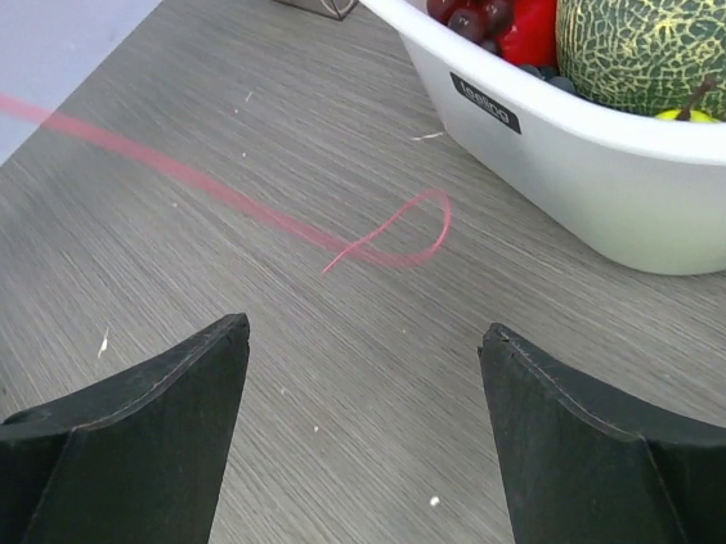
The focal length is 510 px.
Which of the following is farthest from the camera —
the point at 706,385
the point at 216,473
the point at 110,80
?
the point at 110,80

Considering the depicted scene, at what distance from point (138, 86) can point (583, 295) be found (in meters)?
0.486

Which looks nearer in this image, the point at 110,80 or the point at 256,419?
the point at 256,419

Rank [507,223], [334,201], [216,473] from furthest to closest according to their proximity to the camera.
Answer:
1. [334,201]
2. [507,223]
3. [216,473]

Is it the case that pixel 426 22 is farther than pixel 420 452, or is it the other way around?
pixel 420 452

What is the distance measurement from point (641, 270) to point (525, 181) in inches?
3.13

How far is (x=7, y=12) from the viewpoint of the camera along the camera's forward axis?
55.6cm

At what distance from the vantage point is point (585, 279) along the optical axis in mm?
280

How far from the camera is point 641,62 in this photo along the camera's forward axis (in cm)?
22.2

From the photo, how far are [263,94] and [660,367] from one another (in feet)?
1.228

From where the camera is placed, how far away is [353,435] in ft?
0.952

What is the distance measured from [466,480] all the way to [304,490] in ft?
0.305

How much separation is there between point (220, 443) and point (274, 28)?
1.506 ft

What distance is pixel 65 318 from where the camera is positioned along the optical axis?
1.377 ft

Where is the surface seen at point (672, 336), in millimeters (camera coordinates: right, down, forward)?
(158, 33, 252)

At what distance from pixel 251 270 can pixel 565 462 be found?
0.308 metres

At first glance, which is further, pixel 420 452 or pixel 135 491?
pixel 420 452

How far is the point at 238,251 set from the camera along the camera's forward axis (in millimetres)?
381

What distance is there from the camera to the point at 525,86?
17.4cm

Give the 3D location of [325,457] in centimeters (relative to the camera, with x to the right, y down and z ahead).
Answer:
(-2.2, 10.7, 29.1)

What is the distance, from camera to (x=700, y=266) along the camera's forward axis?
23.8 centimetres

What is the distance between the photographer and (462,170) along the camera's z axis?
0.340 meters

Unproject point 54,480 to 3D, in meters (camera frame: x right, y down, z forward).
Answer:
(-0.037, 0.025, 0.061)
